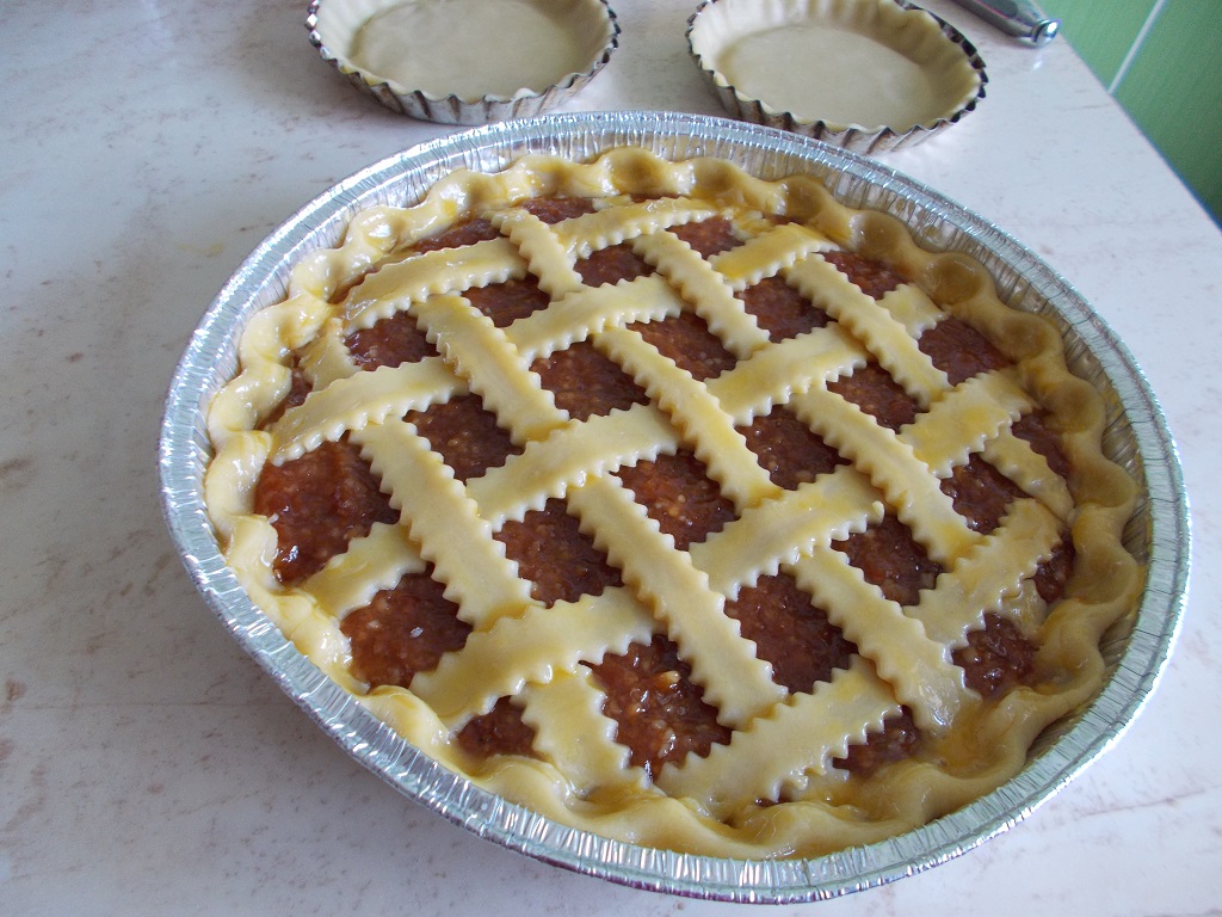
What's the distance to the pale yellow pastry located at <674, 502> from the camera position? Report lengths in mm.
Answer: 362
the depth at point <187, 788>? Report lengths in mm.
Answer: 322
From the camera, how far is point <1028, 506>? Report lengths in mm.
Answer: 372
